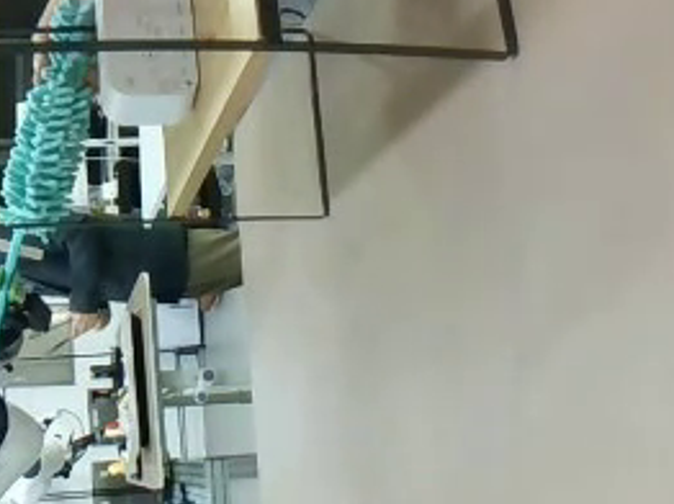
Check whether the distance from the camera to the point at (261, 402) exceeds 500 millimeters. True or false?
true

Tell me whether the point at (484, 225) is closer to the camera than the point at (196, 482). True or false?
true

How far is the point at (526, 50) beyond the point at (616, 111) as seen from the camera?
82 millimeters

